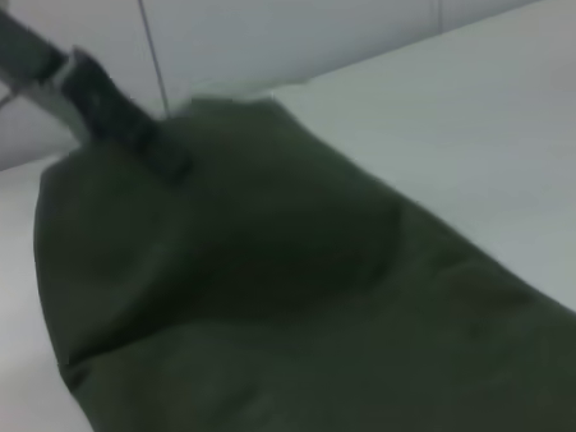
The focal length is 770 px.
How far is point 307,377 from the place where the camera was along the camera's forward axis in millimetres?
381

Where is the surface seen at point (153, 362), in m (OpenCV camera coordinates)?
(-0.072, 0.079, 0.415)

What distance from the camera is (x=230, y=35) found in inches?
34.36

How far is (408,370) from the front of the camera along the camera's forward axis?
373 millimetres

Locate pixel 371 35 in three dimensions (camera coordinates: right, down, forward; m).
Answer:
(0.102, -0.223, 0.960)

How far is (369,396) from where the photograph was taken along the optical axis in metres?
0.360

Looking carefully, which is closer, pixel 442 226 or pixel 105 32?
pixel 442 226

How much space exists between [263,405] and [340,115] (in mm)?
450

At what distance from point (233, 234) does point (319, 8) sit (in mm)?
513

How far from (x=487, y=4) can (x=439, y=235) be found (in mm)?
640

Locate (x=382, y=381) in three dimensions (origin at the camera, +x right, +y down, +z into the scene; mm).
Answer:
(45, 79, 368)

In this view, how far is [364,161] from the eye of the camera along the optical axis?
2.095ft

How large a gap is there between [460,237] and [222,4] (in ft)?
1.590

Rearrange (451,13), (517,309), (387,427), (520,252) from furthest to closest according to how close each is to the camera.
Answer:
(451,13)
(520,252)
(517,309)
(387,427)

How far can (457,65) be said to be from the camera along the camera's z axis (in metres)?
0.856

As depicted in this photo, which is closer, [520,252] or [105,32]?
[520,252]

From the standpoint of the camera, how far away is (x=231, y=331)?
1.413 ft

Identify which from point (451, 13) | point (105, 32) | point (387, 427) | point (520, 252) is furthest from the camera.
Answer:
point (451, 13)

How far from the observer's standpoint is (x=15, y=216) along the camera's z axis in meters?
0.666

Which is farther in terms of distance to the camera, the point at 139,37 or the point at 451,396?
the point at 139,37

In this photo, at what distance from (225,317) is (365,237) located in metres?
0.105

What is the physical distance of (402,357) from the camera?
38.4cm

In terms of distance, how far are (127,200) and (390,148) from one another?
261mm
